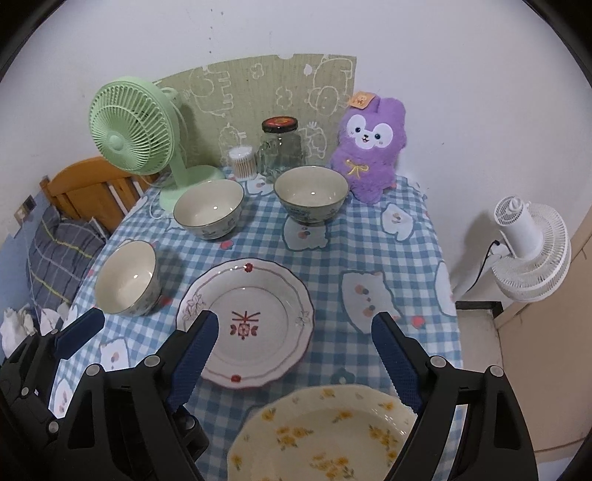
1. How far is the table at column 418, row 237 away from the spot at pixel column 103, row 209? Roughly is fine.
44 inches.
2. Compute the depth of the yellow-flowered plate at column 326, row 437 in camera coordinates. Roughly is fine.
7 inches.
